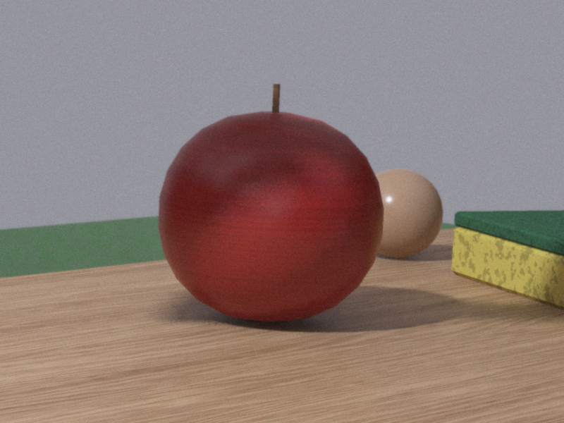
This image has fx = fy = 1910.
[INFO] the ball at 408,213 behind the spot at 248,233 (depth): 19 centimeters
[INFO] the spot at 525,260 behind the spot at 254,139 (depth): 10 centimeters
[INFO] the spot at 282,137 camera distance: 66 centimeters
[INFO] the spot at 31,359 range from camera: 60 centimeters
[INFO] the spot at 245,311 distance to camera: 67 centimeters
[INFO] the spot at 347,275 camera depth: 66 centimeters
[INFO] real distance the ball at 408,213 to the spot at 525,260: 9 centimeters
